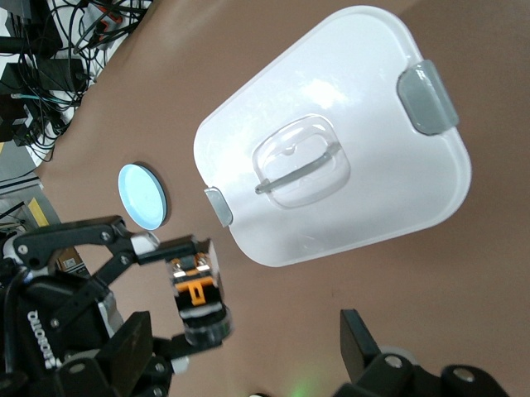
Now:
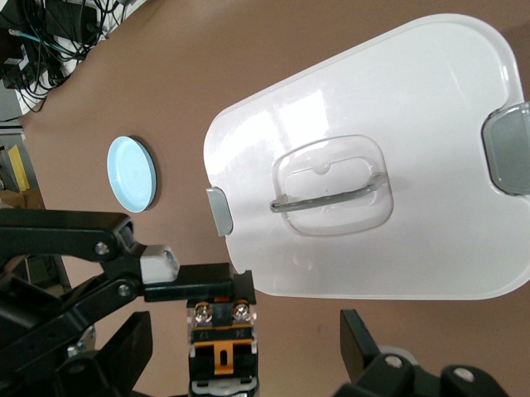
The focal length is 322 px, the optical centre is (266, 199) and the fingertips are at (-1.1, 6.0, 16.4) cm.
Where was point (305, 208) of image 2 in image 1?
[284, 184]
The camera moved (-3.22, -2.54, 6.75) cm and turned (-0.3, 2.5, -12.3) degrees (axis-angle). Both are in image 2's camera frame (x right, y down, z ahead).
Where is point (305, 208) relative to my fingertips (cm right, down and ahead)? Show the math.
Same point in image 1: (284, 184)
Lens distortion: small
Without the rotation = (284, 184) rotated by (0.3, -2.5, 12.3) degrees = (273, 185)
Disparity in x = 273 - 305 = -32 px
Pixels from centre = 273 - 266 = 7 px
Depth = (focal length × move right - pixels from centre × move ahead) / disparity = (322 × (-3.22) - 7 × 6.75) / (-32) = (-1036.84 - 47.25) / (-32) = -1084.09 / (-32) = 33.9 cm
Right of the camera = (x - centre x) × depth / focal length = (305 - 266) × 33.9 / 322 = 4.1 cm
Down from the camera = (y - centre y) × depth / focal length = (208 - 199) × 33.9 / 322 = 0.9 cm
From the fingertips = (right, down, depth) - fingertips = (4.1, 0.9, 33.9) - (-1.1, 6.0, 16.4) = (5.2, -5.1, 17.5) cm
Between the fingers? no
